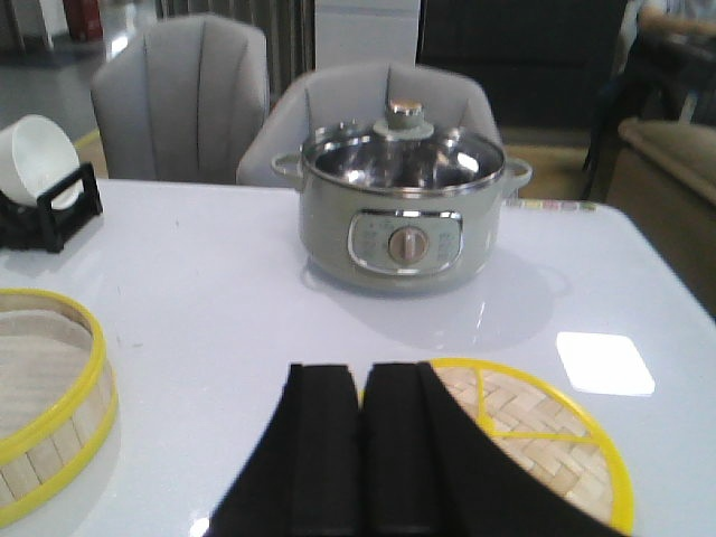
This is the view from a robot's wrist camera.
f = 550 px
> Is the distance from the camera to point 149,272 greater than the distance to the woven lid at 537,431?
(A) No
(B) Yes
B
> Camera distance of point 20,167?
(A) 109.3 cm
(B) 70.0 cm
B
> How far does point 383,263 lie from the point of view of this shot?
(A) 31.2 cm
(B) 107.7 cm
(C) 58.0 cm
C
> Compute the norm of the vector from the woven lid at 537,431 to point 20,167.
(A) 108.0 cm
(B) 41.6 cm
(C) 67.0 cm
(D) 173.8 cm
C
